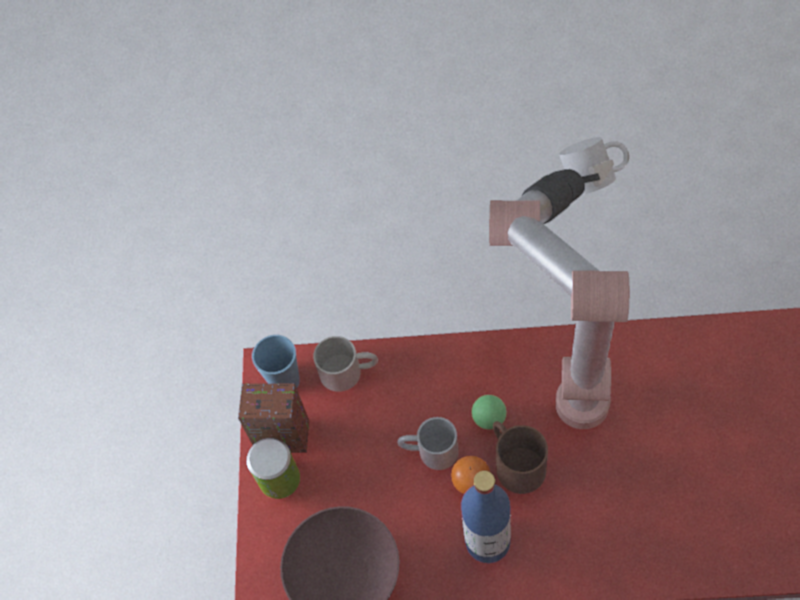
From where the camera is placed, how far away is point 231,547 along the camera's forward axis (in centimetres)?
278.3

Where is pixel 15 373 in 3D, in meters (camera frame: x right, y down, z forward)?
(-1.054, 0.201, 3.075)

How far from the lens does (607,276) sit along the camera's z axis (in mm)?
1583

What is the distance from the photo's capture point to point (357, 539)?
1.916 metres

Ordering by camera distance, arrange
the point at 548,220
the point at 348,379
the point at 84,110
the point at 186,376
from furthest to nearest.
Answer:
the point at 84,110 > the point at 186,376 > the point at 348,379 > the point at 548,220

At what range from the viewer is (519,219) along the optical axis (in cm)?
173.3

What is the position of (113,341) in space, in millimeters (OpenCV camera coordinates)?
(-791, 115, 3097)

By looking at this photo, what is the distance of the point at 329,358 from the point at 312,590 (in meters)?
0.435

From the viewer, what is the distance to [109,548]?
110.59 inches

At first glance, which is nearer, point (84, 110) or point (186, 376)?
point (186, 376)

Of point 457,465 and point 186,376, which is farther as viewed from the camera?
point 186,376

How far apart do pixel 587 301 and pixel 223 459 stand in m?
1.562

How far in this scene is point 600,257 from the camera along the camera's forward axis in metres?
3.090

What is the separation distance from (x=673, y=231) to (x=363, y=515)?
1570mm

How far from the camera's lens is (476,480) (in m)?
1.646

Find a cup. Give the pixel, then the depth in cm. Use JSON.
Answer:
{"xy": [276, 359], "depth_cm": 206.7}

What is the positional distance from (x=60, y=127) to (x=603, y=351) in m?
2.302

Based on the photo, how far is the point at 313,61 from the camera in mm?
3523
